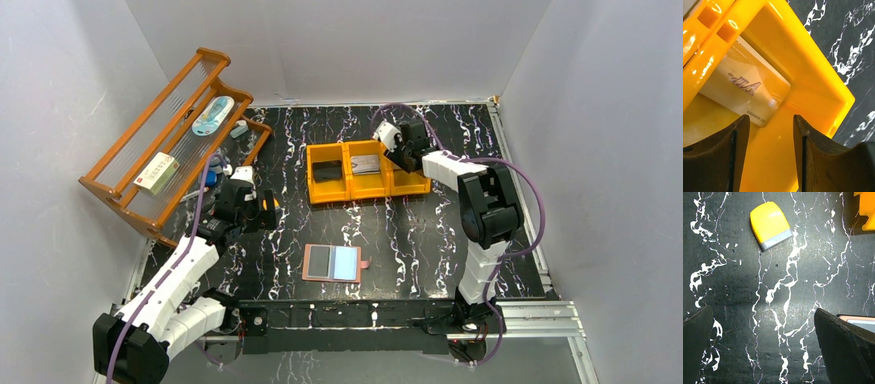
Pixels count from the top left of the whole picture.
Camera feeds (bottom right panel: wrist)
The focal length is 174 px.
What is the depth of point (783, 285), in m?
0.251
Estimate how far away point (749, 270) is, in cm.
24.4
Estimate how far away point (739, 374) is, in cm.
26.3
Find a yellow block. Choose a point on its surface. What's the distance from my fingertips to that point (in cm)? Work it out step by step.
Where the fingertips would meet: at (762, 310), depth ≈ 14.9 cm
Yellow block: at (771, 225), depth ≈ 21.7 cm
Ahead = object depth − fingertip depth = 21.7 − 14.9 = 6.8 cm
Right of the fingertips ≈ 1.0 cm
Down from the fingertips ≈ -9.8 cm
Straight-line distance = √(ahead² + right² + down²) = √(6.8² + 1.0² + (-9.8)²) = 12.0 cm
